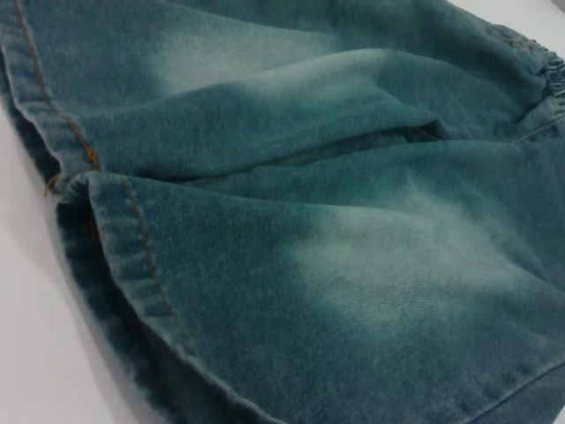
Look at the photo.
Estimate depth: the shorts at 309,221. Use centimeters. About 26.6 cm
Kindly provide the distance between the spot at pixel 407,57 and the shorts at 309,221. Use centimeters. About 21.4 cm
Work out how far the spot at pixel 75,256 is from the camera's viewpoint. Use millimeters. About 215 mm
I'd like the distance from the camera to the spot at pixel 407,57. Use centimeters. About 41.8 cm
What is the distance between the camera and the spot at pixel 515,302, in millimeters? About 305 mm
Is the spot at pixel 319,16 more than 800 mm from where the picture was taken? No
